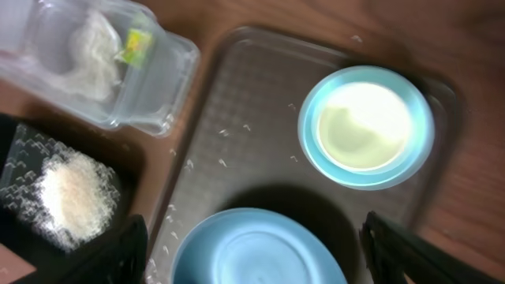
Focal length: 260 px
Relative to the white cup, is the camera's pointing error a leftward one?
yes

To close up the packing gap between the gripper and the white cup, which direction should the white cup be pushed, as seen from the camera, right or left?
left

